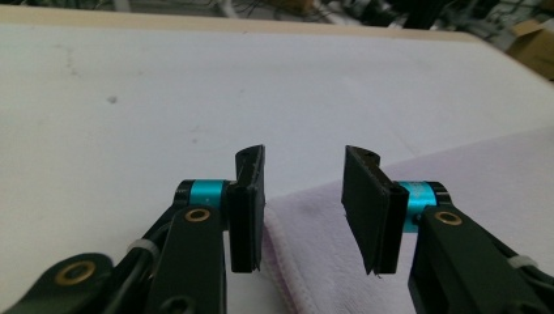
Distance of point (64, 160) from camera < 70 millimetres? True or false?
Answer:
false
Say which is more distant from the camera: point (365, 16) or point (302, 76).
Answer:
Point (365, 16) is further.
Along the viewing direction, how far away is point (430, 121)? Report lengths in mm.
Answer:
Maybe 244 millimetres.
